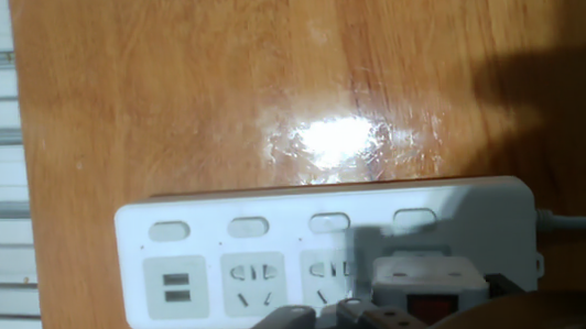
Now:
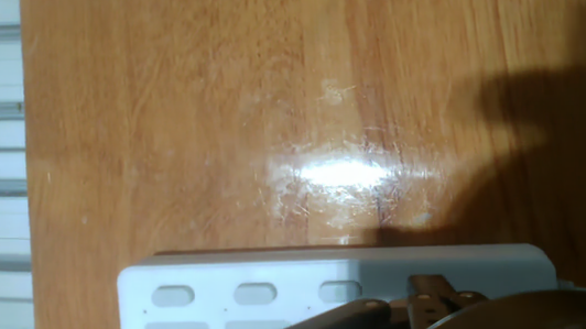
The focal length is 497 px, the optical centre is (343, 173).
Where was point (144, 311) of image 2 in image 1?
[142, 247]
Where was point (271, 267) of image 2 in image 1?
[262, 202]
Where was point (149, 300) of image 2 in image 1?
[146, 236]
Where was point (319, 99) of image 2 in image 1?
[305, 40]
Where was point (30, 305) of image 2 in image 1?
[31, 250]
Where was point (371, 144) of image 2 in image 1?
[357, 84]
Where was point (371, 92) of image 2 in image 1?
[356, 32]
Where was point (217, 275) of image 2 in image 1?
[211, 211]
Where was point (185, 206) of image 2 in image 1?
[177, 149]
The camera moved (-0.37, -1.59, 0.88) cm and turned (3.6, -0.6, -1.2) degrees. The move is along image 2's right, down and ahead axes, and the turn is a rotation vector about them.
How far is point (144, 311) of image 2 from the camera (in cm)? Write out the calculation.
In image 1: (142, 247)
Lens distortion: small
With the camera's turn undone = (142, 247) rotated by (-3.6, 0.6, 1.2) degrees = (144, 275)
Disparity in y = 275 − 311 = -36 px
Pixels from centre = 275 − 173 = 102 px
Depth = (focal length × move down − pixels from centre × move ahead) / disparity = (497 × (-1.59) − 102 × 0.88) / (-36) = (-790.23 − 89.76) / (-36) = -879.99 / (-36) = 24.4 cm
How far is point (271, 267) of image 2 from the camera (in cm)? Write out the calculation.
In image 1: (262, 202)
Lens distortion: small
With the camera's turn undone = (262, 202) rotated by (-3.6, 0.6, 1.2) degrees = (266, 232)
Disparity in y = 232 − 267 = -35 px
Pixels from centre = 232 − 173 = 59 px
Depth = (focal length × move down − pixels from centre × move ahead) / disparity = (497 × (-1.59) − 59 × 0.88) / (-35) = (-790.23 − 51.92) / (-35) = -842.15 / (-35) = 24.1 cm
